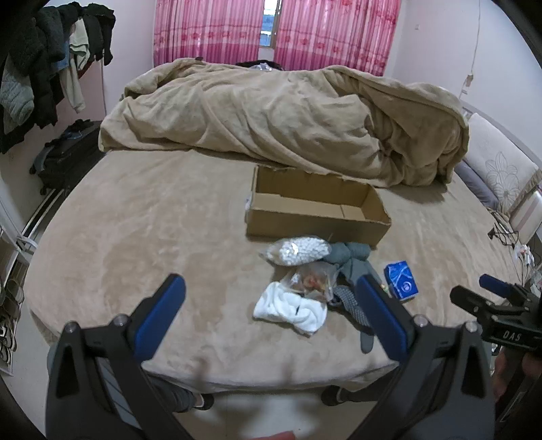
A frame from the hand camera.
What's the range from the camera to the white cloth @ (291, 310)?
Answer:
24.8 centimetres, roughly.
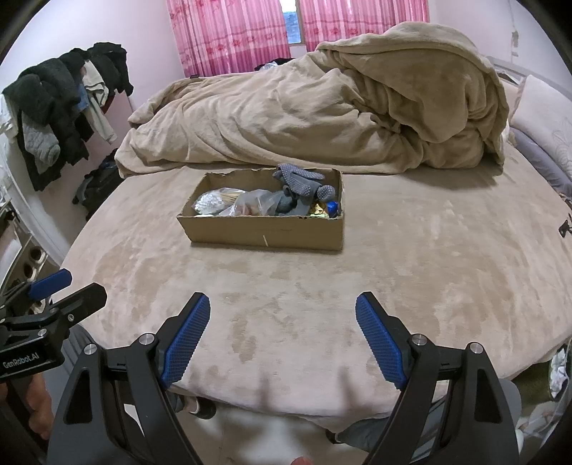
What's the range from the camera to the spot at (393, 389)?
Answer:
18.4 centimetres, roughly.
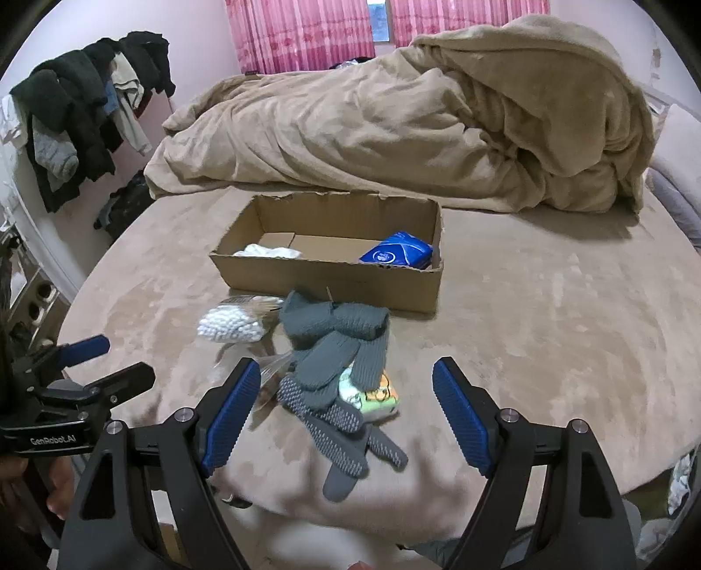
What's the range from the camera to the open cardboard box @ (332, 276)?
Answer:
25.9 centimetres, roughly.
